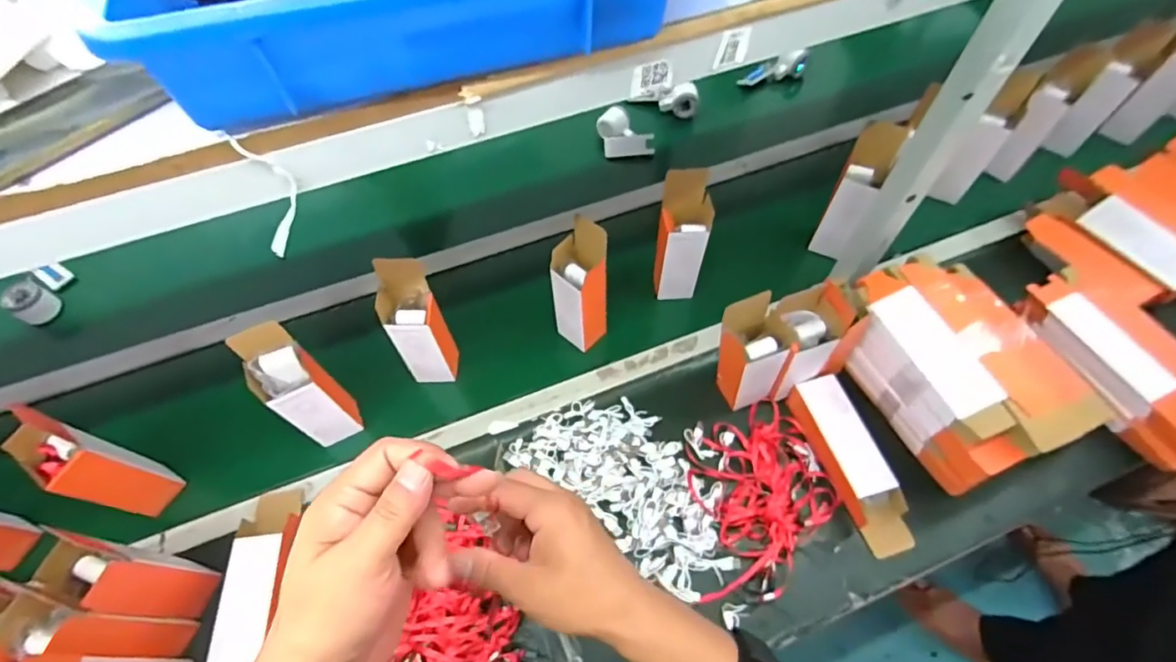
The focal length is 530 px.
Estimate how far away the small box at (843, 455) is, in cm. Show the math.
Endpoints: (806, 381), (903, 552)
True size ≈ 27.9 cm
Size in pixels = sqrt((903 - 806)^2 + (552 - 381)^2) = 197 px
Depth = focal length * true size / size in pixels = 530 * 27.9 / 197 = 75.1 cm
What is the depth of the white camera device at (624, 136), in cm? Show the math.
Endpoints: (598, 134), (653, 135)
True size ≈ 11.9 cm
Size in pixels = sqrt((653 - 598)^2 + (135 - 134)^2) = 55 px
Depth = focal length * true size / size in pixels = 530 * 11.9 / 55 = 114.7 cm
